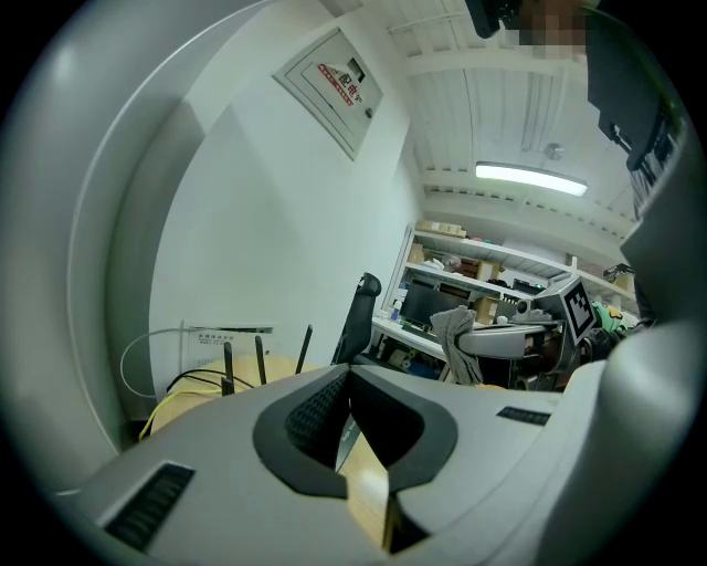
Q1. Could you estimate how much farther the spot at pixel (410, 205) is from the camera than the cloth at pixel (454, 334)?
1: 20 cm
2: 41 cm
3: 86 cm
4: 181 cm
A1. 4

Q2. Could you estimate how far the spot at pixel (405, 194) is from the camera?
1: 179 cm
2: 440 cm
3: 281 cm
4: 114 cm
A2. 1

Q3. Which is closer to where the photo was taken from, the spot at pixel (245, 211) or the spot at pixel (318, 202)?
1: the spot at pixel (318, 202)
2: the spot at pixel (245, 211)
A3. 2

Q4. Note to self: check how much farther the spot at pixel (404, 173) is from the camera than the spot at pixel (399, 386).
1: 156 cm
2: 245 cm
A4. 1

Q5. For this image, determine the depth of the spot at pixel (250, 332).
1: 82 cm
2: 50 cm
A5. 2

